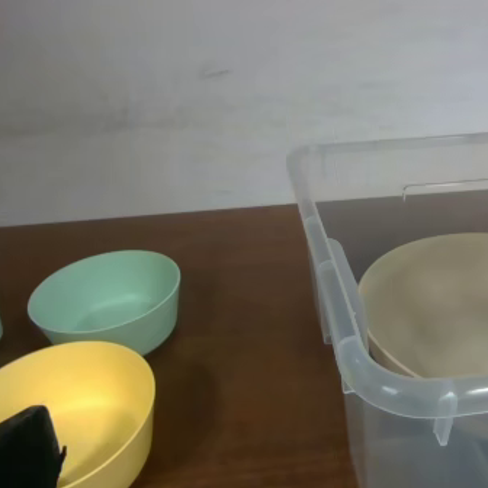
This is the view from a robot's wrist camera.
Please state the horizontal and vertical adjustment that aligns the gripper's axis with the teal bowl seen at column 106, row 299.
163 mm left and 145 mm down.
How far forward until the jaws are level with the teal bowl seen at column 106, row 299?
Around 295 mm.
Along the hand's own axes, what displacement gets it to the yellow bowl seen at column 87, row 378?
134 mm left, 137 mm down and 179 mm forward.
